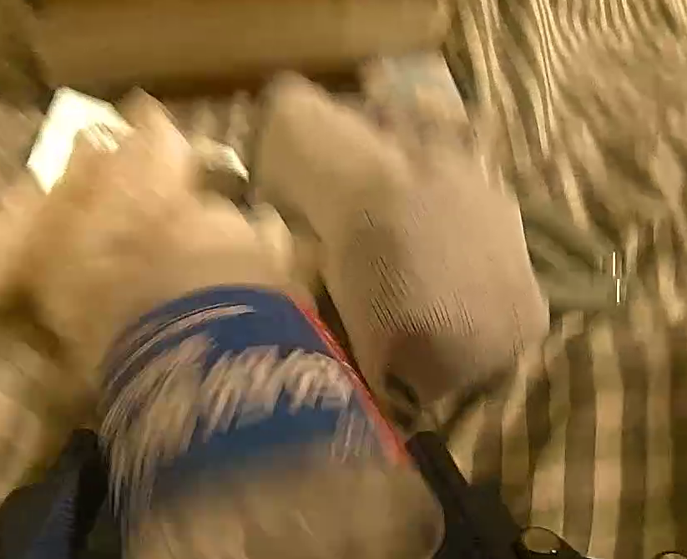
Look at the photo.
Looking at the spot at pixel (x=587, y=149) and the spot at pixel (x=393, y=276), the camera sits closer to the spot at pixel (x=393, y=276).
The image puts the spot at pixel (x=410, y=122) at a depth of 0.209m.
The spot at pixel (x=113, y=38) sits 0.200m from the camera.
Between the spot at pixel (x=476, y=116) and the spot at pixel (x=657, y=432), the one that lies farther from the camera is the spot at pixel (x=476, y=116).
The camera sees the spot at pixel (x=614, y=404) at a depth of 0.135m.
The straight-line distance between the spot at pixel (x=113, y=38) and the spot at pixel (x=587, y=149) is 0.248m.
